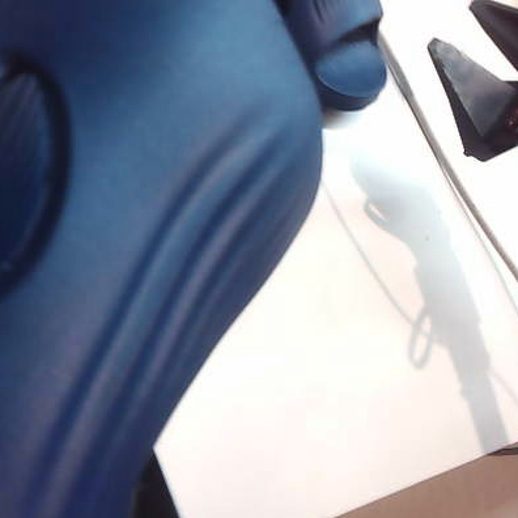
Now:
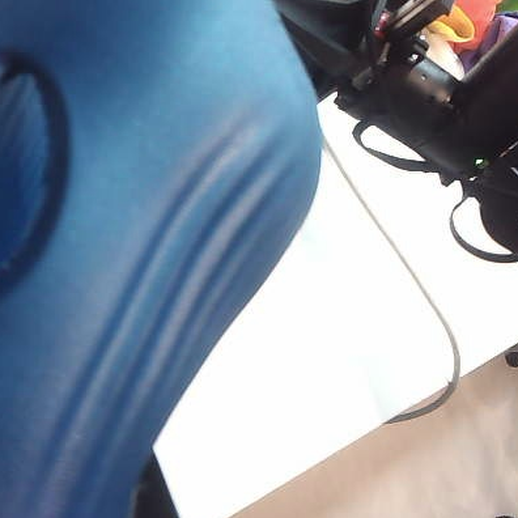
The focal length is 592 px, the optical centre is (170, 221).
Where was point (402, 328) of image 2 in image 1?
[516, 357]
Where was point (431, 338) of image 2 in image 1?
out of view
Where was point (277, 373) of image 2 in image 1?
[369, 390]
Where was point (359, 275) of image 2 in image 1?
[469, 296]
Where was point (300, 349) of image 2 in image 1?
[395, 369]
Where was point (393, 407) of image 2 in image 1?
[497, 439]
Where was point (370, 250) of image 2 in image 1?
[484, 271]
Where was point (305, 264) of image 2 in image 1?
[407, 282]
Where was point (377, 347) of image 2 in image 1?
[485, 374]
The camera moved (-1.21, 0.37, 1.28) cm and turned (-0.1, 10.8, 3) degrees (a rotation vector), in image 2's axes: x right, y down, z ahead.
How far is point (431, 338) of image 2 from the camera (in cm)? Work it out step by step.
Match in image 1: out of view, so can't triangulate
Depth ≈ 60.8 cm
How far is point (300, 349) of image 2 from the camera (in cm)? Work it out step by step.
Match in image 1: (395, 369)
Lens distortion: small
Corrected for the turn = (395, 369) rotated by (0.1, -10.8, -3) degrees = (281, 352)
Shift in x = 281 − 300 = -19 px
Pixels from centre = 281 − 170 = 111 px
Depth = (focal length × move right − pixels from centre × move ahead) ÷ shift = (592 × (-1.21) − 111 × 1.28) ÷ (-19) = (-716.32 − 142.08) ÷ (-19) = -858.4 ÷ (-19) = 45.2 cm
